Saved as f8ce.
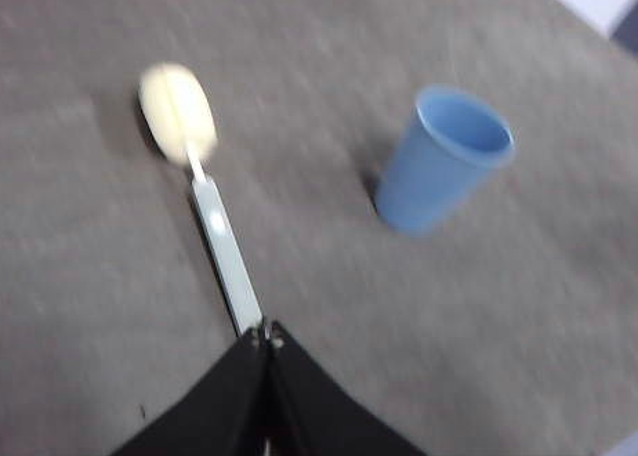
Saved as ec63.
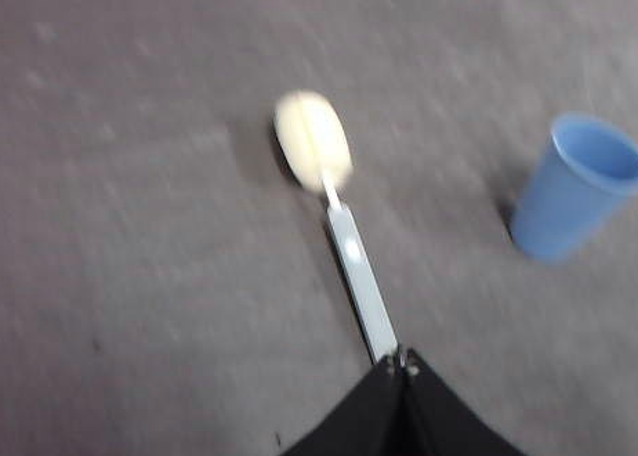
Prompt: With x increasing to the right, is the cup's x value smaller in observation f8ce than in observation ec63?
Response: Yes

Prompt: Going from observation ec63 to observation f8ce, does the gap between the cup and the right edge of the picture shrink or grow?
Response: Grow

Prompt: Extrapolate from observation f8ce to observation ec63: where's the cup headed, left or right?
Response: Right

